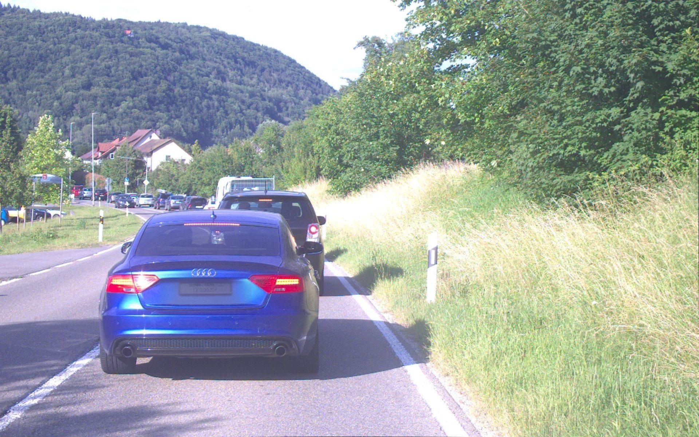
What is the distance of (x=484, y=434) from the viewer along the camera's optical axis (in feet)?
26.5

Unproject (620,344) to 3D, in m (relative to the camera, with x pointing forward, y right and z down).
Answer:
(9.89, 2.17, 1.03)

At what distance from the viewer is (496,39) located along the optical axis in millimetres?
29358

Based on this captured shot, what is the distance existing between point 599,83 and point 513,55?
6.81 meters

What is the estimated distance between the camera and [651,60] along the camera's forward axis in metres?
21.8

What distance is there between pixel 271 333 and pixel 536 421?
263 centimetres

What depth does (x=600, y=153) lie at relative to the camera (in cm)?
2372

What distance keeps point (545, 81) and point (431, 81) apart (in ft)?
26.7

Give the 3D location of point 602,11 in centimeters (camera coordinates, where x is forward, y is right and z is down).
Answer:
(2584, 529, -416)

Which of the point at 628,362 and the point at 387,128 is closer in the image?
the point at 628,362

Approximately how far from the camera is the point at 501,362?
10211 mm

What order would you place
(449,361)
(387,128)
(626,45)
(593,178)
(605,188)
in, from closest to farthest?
1. (449,361)
2. (605,188)
3. (626,45)
4. (593,178)
5. (387,128)

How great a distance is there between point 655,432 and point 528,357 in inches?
113

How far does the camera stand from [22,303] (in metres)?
17.3

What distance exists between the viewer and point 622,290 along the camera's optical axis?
514 inches

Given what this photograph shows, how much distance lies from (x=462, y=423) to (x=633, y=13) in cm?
1597

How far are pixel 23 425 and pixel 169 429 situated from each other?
98 cm

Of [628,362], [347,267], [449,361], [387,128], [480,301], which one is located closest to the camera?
[628,362]

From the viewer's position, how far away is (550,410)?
7.63 metres

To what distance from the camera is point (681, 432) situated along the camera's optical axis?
23.5ft

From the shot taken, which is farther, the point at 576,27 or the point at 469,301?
the point at 576,27

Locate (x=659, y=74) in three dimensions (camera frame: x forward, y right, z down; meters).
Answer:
(22.69, 5.68, -2.53)
